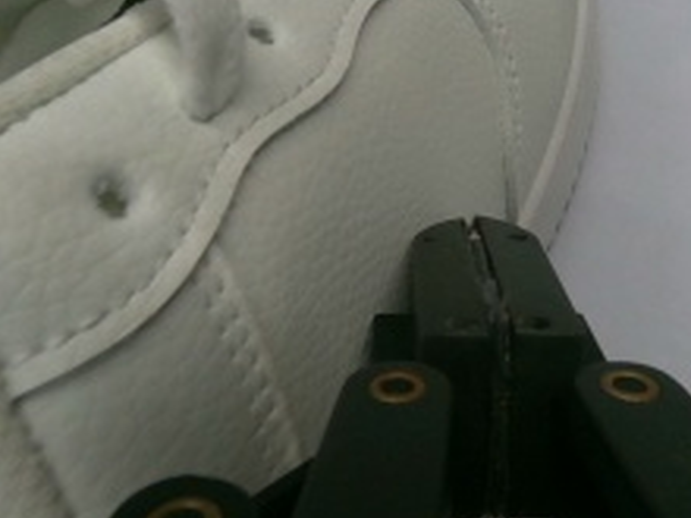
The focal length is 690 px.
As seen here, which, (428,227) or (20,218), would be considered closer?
(20,218)

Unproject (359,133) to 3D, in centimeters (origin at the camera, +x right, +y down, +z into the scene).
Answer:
(0.2, -1.7, 9.4)

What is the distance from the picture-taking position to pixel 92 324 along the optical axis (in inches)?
2.91

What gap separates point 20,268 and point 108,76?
24 mm

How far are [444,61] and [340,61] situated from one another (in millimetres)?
28

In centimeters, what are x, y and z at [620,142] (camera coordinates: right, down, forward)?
(6.7, -2.9, 16.1)

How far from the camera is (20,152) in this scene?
0.075 meters

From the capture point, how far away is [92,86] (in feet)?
0.262

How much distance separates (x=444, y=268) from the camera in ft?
0.299

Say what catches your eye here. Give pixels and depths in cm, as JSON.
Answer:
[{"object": "white sneaker", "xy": [218, 221], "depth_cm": 8.1}]

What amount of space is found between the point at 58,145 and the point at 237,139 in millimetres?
20

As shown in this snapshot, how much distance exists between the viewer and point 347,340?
0.299 feet

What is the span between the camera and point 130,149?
79 millimetres

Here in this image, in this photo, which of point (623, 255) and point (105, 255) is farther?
point (623, 255)

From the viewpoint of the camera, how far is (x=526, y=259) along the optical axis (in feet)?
0.306

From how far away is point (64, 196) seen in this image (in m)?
0.075

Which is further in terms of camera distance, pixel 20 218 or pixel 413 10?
pixel 413 10

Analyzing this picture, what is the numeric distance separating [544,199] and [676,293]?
0.037 metres
